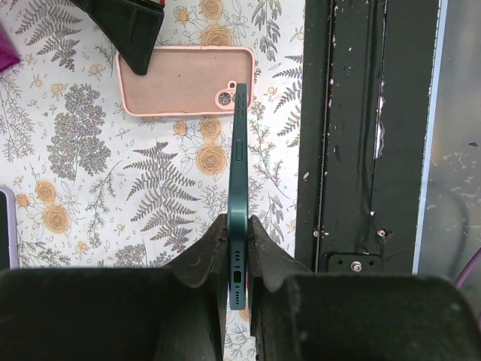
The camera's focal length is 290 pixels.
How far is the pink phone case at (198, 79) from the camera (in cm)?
37.5
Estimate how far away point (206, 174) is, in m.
0.387
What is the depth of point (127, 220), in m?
0.404
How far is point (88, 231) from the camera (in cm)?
41.0
